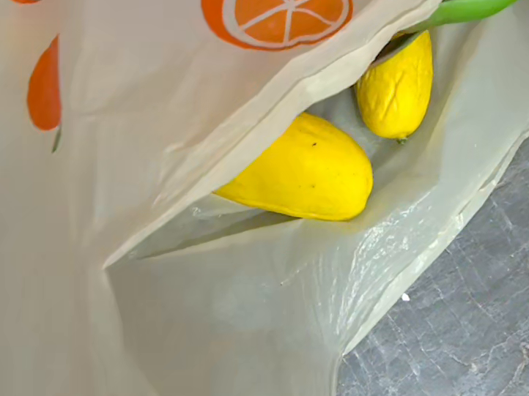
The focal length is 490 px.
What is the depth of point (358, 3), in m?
0.169
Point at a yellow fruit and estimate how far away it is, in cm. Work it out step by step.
Location: (393, 87)
Edges: (363, 119), (432, 72)
Apparent size = √((432 − 363)² + (119 − 72)²) = 83 px
Physical size ≈ 4.7 cm
Depth = focal length × physical size / apparent size = 490 × 4.7 / 83 = 27.7 cm
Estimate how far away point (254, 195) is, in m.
0.257
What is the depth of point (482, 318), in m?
0.298
